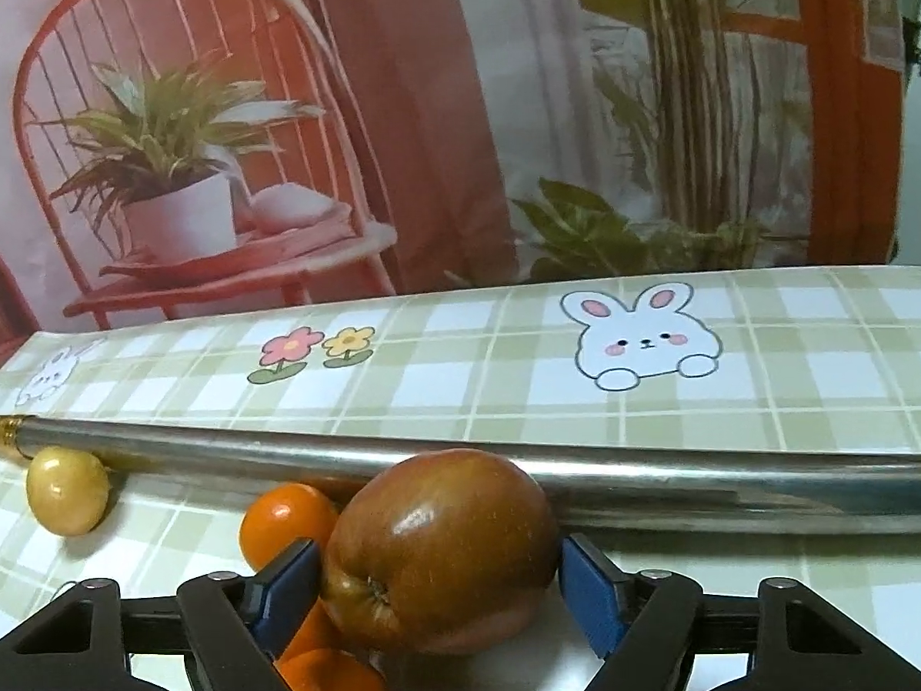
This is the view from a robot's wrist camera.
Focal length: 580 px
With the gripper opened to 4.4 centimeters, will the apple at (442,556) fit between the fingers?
no
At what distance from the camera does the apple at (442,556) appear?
roughly 12.2 centimeters
